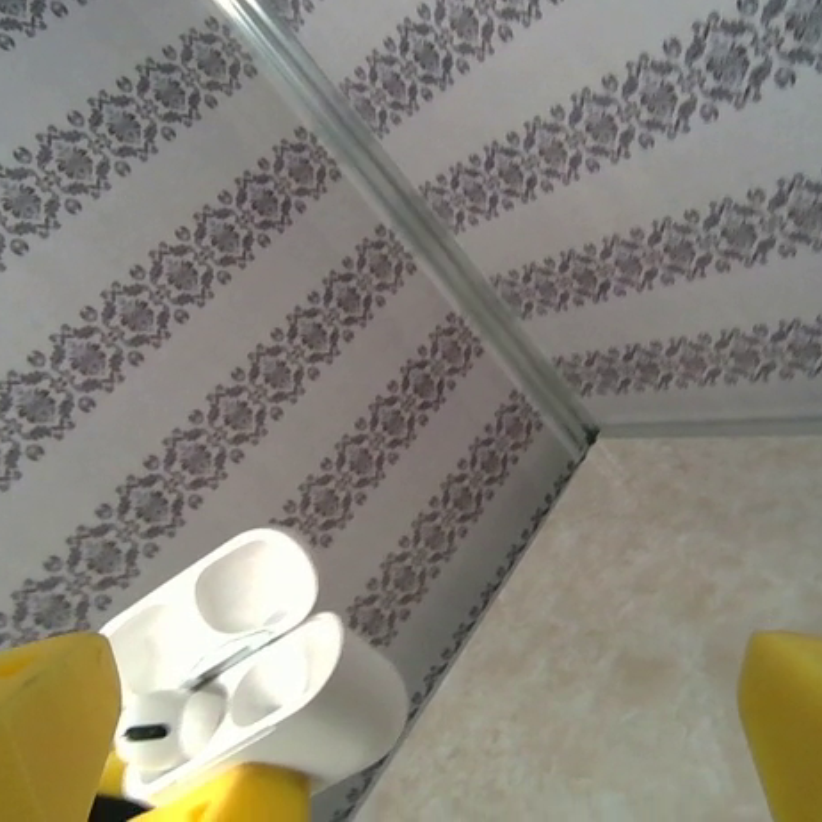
The distance separating the white charging case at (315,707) from the fingertips is 4.6 cm.
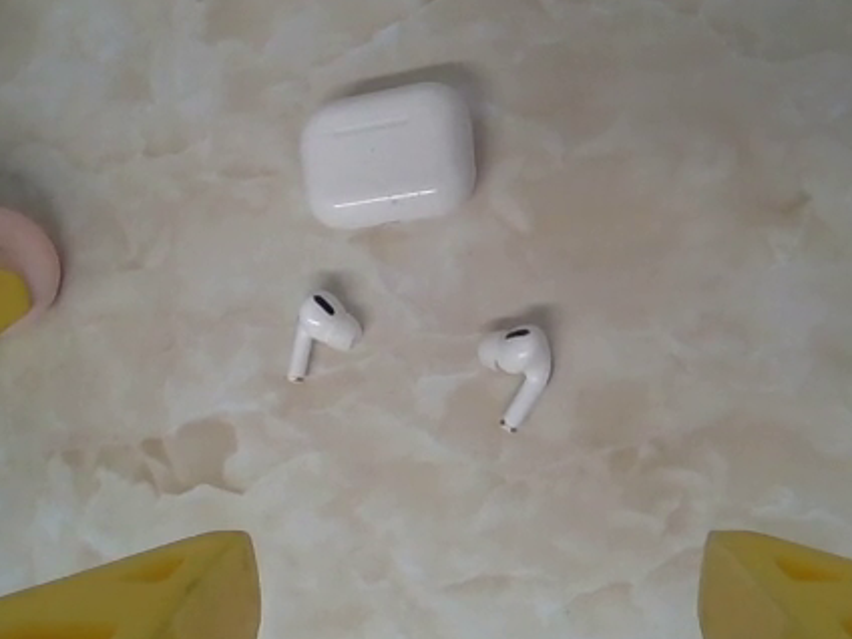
The distance separating the white earbud at (324,322) from the fingertips is 17.7 cm.
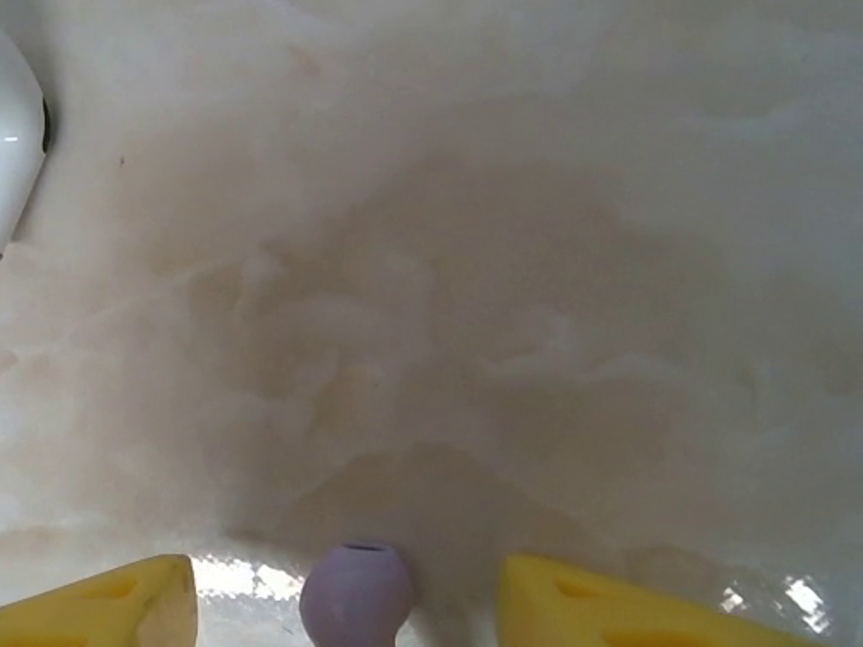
The distance separating the earbud at (360,591) from the fingertips is 0.3 cm.
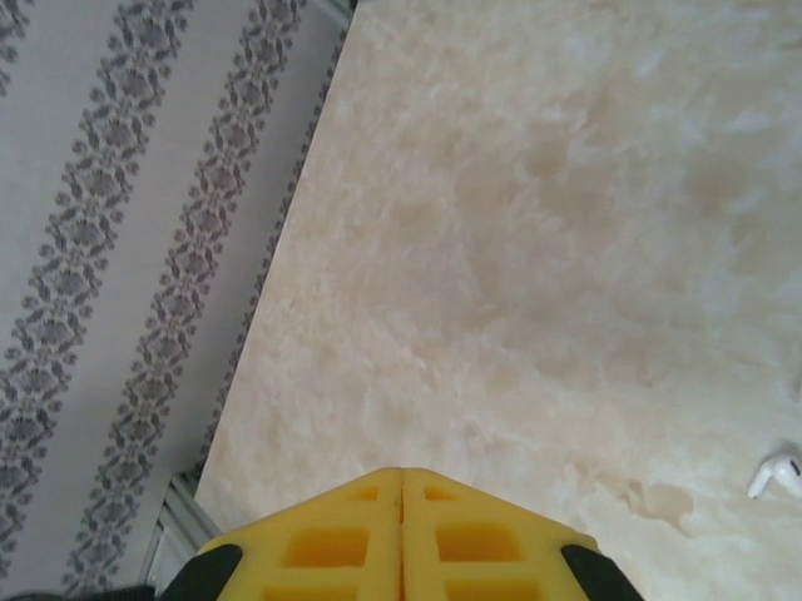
The distance separating the white earbud from the fingertips is 28.2 cm.
